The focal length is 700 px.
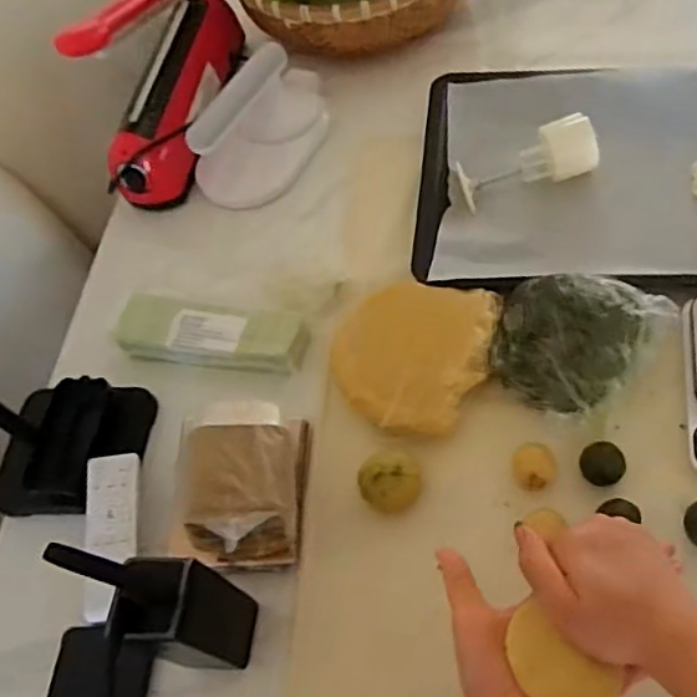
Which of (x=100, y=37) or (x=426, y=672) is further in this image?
(x=100, y=37)

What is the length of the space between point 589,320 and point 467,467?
0.532ft

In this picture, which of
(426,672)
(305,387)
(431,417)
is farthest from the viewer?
(305,387)

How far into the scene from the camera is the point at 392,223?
74.2 cm

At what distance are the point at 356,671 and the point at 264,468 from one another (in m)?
0.172

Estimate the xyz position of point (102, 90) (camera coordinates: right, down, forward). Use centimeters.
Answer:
(-26.9, -29.0, 89.7)

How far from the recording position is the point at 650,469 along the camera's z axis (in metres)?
0.547

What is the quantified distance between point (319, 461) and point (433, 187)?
32.0cm

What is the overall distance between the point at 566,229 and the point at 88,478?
19.73 inches

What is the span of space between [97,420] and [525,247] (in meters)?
0.436

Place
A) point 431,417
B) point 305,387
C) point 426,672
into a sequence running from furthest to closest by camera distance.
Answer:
point 305,387 → point 431,417 → point 426,672

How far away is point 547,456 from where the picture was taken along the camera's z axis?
564mm

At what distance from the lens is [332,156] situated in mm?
844

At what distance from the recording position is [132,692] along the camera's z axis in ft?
1.752

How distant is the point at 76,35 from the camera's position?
29.11 inches

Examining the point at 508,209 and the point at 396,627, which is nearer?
the point at 396,627

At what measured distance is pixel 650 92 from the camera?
0.763 m

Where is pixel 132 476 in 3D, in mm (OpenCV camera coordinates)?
(-177, 112, 631)

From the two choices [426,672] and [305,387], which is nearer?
[426,672]

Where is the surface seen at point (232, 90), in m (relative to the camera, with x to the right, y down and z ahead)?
(-0.115, -0.272, 0.810)

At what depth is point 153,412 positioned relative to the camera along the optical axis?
69.7 centimetres

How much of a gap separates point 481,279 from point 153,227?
0.387 metres

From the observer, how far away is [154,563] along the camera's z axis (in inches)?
18.52
